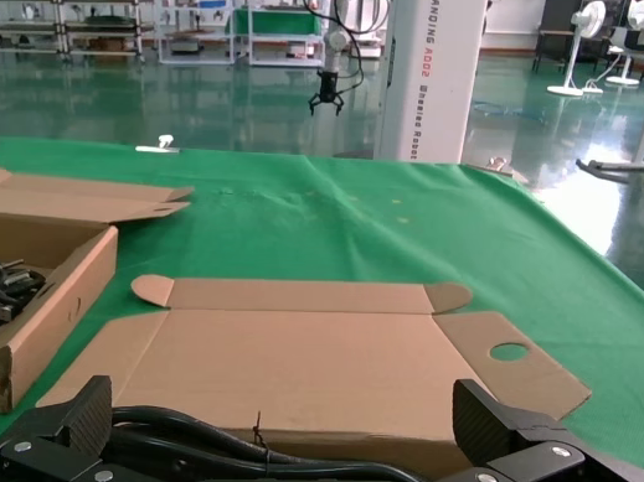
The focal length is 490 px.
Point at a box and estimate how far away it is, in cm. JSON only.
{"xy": [348, 368], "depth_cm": 34.3}
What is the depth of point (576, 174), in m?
2.47
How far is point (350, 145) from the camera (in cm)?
270.7
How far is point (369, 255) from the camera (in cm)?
53.8
